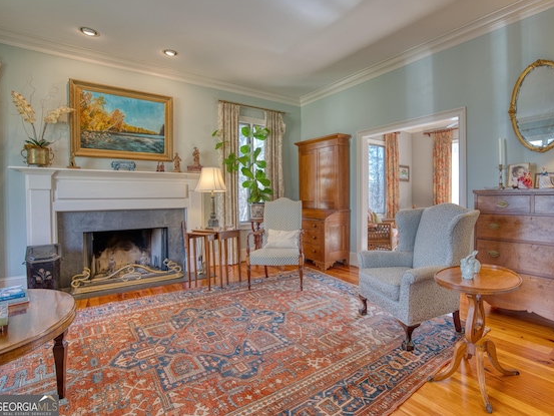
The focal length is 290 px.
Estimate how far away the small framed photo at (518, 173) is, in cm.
287.5
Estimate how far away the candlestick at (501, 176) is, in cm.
293.0
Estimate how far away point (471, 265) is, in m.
1.845
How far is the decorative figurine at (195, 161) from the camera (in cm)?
455.5
